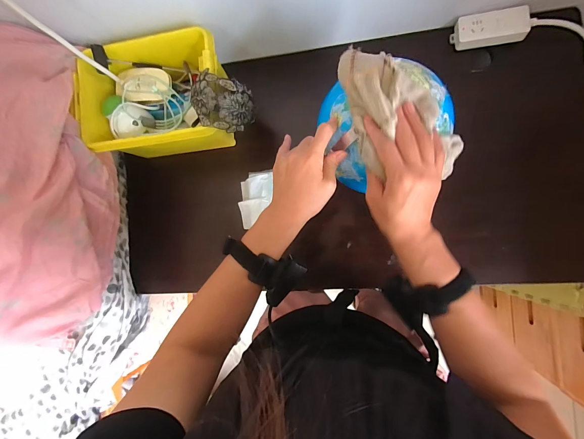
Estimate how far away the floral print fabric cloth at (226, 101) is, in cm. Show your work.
Edges: (190, 100), (253, 100)
Real span ≈ 11.4 cm
Span in pixels = 253 - 190 = 63 px
Focal length ≈ 290 px
Distance = focal length * real span / span in pixels = 290 * 11.4 / 63 = 52.5 cm
